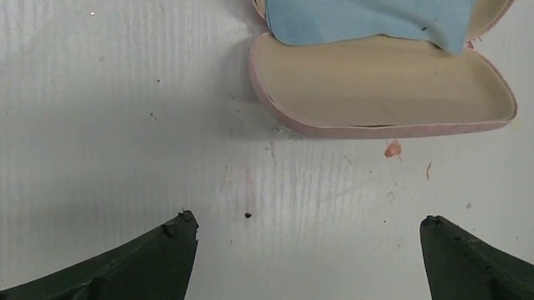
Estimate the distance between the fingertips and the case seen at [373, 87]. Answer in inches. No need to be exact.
4in.
